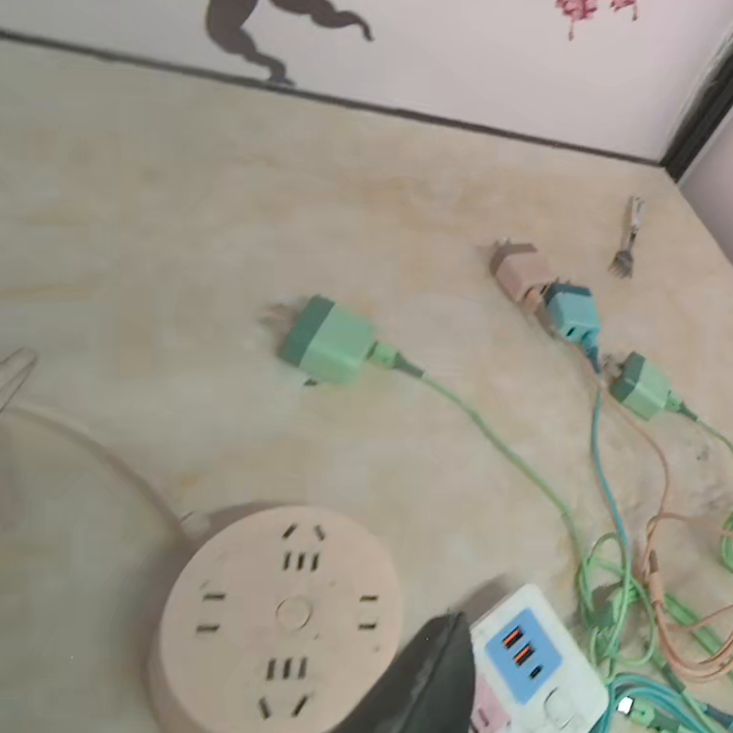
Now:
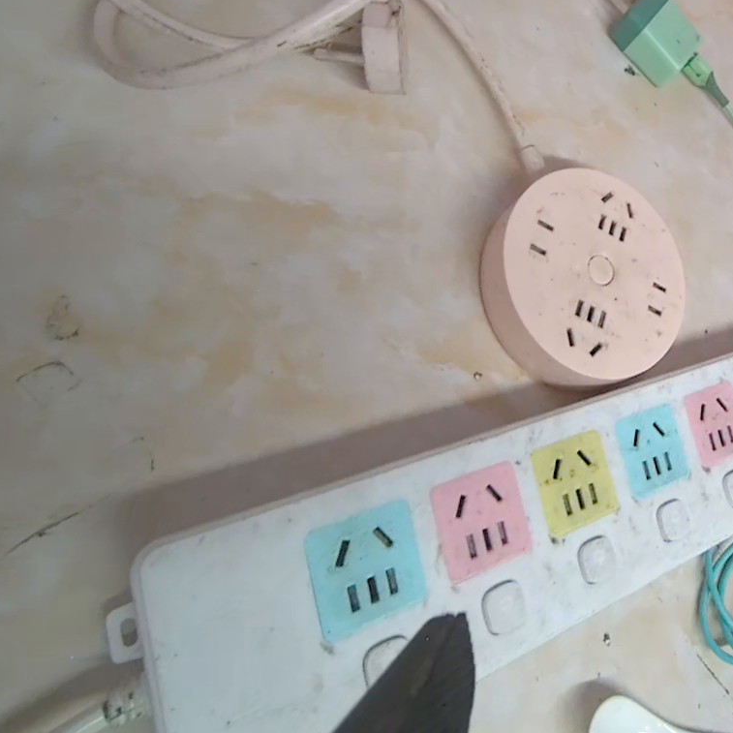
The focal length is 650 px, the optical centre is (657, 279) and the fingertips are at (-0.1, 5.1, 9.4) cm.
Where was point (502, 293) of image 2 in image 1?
[168, 697]
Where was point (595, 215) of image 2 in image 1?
[277, 556]
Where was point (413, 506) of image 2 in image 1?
out of view
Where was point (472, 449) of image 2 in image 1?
out of view
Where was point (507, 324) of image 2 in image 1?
[184, 729]
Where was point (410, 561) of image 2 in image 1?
out of view
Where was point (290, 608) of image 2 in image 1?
out of view
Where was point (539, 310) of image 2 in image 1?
[219, 695]
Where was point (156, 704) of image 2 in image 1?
out of view
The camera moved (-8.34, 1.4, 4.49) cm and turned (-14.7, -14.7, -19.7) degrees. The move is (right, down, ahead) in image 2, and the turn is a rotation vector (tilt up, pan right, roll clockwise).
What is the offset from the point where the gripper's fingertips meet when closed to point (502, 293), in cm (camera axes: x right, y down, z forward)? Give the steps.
Same point in image 1: (168, 697)
Lens distortion: small
With the camera's turn undone = (168, 697) rotated by (14.7, 14.7, 19.7) degrees = (358, 335)
Parallax in x = 358 - 502 = -144 px
Pixels from centre = 358 - 657 = -299 px
Depth = (focal length * move right - pixels from centre * move ahead) / parallax = (650 * (-8.34) - (-299) * 4.49) / (-144) = (-5421 - (-1342.51)) / (-144) = -4078.49 / (-144) = 28.3 cm
Right of the camera = (x - centre x) * depth / focal length = (502 - 657) * 28.3 / 650 = -6.7 cm
Down from the camera = (y - centre y) * depth / focal length = (293 - 279) * 28.3 / 650 = 0.6 cm
Offset = (right, down, depth) - fingertips = (-6.7, 0.6, 28.3) - (-0.1, 5.1, 9.4) = (-6.6, -4.5, 18.9) cm
Is that point where the fingertips would close? no
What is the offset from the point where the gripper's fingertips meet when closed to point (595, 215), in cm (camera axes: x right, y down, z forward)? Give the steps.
Same point in image 1: (277, 556)
Lens distortion: small
With the camera's turn undone = (277, 556) rotated by (14.7, 14.7, 19.7) degrees = (453, 264)
Parallax in x = 453 - 595 = -142 px
Pixels from centre = 453 - 657 = -204 px
Depth = (focal length * move right - pixels from centre * move ahead) / parallax = (650 * (-8.34) - (-204) * 4.49) / (-142) = (-5421 - (-915.96)) / (-142) = -4505.04 / (-142) = 31.7 cm
Right of the camera: about -3.0 cm
Down from the camera: about -2.9 cm
Offset = (right, down, depth) - fingertips = (-3.0, -2.9, 31.7) - (-0.1, 5.1, 9.4) = (-2.9, -8.0, 22.3) cm
Is that point where the fingertips would close? no
